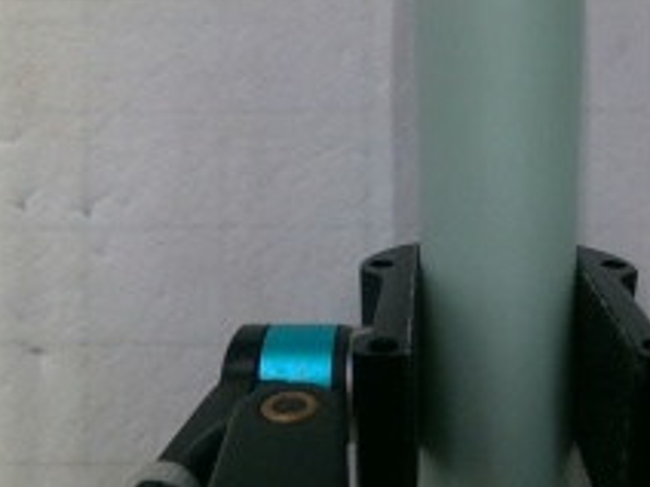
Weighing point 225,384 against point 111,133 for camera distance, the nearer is point 225,384.
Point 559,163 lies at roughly 8 centimeters from the camera.
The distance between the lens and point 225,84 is 12 centimeters.
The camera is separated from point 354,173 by 11 centimeters.
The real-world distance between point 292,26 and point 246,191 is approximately 3 centimeters.
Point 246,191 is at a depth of 12 centimeters.
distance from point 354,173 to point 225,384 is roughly 5 centimeters
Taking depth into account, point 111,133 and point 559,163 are 8 centimeters apart.
